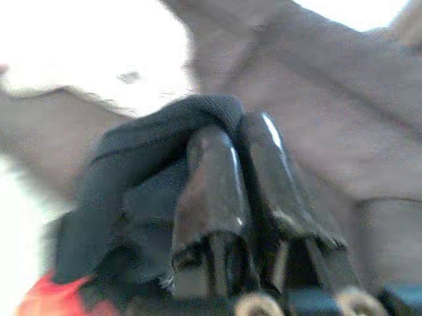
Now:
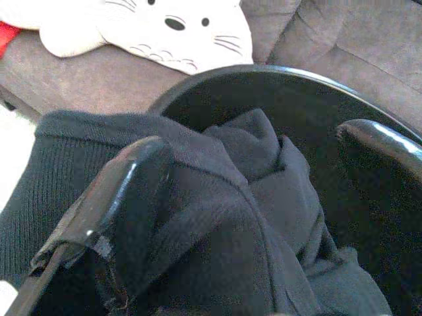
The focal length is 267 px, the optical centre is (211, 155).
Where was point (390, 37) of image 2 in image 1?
[313, 114]
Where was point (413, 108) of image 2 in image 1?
[332, 170]
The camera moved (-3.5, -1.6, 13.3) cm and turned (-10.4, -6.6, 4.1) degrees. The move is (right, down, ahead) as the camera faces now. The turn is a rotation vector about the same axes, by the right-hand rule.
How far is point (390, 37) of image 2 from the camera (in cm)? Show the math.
Same point in image 1: (313, 114)
Lens distortion: small
Corrected for the turn = (313, 114) rotated by (10.4, 6.6, -4.1) degrees = (351, 49)
Parallax in x = 351 − 390 = -39 px
Pixels from centre = 351 − 211 = 140 px
Depth = (focal length × move right − pixels from centre × move ahead) ÷ parallax = (267 × (-3.5) − 140 × 13.3) ÷ (-39) = (-934.5 − 1862) ÷ (-39) = -2796.5 ÷ (-39) = 71.7 cm
